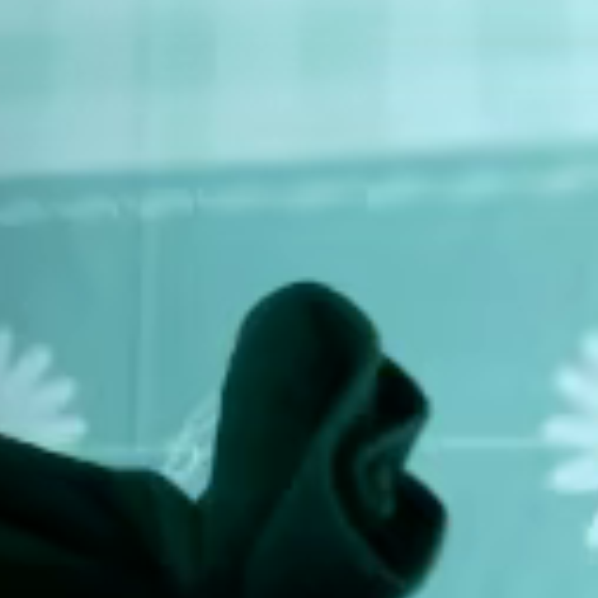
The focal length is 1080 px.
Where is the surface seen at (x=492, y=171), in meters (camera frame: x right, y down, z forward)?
(0.081, -0.053, 0.470)

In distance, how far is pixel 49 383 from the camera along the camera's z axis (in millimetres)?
475

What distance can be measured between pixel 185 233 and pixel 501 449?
0.166 metres

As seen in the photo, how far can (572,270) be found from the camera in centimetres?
45.5

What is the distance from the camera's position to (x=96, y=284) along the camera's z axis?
1.585 feet

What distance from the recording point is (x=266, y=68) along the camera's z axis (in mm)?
496

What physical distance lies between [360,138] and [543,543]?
0.189m

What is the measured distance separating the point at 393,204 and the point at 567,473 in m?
0.134

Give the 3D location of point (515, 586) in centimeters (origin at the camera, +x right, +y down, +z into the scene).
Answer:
(8.8, 11.7, 43.6)

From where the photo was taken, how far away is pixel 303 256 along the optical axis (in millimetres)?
473

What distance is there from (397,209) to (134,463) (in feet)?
0.521

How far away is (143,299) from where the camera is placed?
478 mm

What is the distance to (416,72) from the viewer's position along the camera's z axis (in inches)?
19.11

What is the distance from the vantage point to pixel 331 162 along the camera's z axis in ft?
1.579

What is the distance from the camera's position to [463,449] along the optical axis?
441mm

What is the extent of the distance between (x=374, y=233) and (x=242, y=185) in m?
0.063

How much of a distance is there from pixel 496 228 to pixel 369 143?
6.7 centimetres

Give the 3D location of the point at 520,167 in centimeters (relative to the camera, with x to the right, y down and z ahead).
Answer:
(9.3, -5.5, 46.9)
